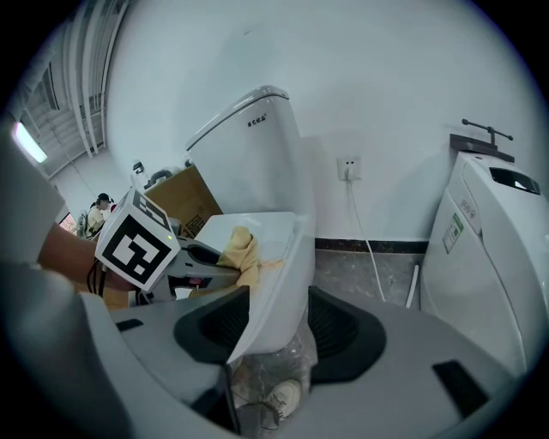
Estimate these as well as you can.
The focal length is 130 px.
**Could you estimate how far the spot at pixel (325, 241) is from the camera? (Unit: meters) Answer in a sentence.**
In camera coordinates, the spot at pixel (325, 241) has a depth of 0.677 m.

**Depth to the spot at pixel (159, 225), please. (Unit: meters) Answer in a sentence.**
The spot at pixel (159, 225) is at a depth of 0.110 m.

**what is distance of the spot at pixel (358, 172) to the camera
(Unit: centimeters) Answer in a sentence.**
The spot at pixel (358, 172) has a depth from the camera of 40.5 cm.

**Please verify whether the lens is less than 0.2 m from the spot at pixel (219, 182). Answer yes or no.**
No.

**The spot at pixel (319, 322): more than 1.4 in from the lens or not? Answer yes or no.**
Yes.

